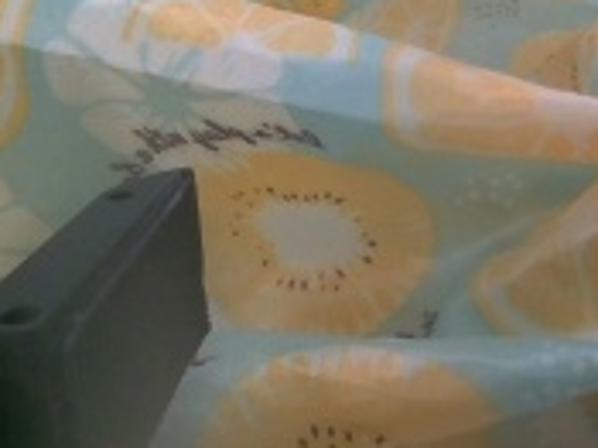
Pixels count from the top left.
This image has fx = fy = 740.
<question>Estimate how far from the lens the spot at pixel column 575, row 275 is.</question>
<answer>around 12 centimeters</answer>
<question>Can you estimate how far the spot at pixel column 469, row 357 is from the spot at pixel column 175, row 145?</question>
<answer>around 6 centimeters</answer>
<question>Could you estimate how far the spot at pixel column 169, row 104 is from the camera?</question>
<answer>around 13 centimeters</answer>
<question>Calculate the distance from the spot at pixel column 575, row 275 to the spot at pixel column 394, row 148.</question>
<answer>around 4 centimeters</answer>
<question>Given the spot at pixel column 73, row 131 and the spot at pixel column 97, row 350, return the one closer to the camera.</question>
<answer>the spot at pixel column 97, row 350</answer>
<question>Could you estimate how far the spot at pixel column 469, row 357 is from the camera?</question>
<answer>around 11 centimeters</answer>
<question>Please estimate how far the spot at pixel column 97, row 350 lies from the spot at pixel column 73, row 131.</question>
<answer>around 6 centimeters</answer>
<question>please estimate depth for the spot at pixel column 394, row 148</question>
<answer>around 12 centimeters</answer>
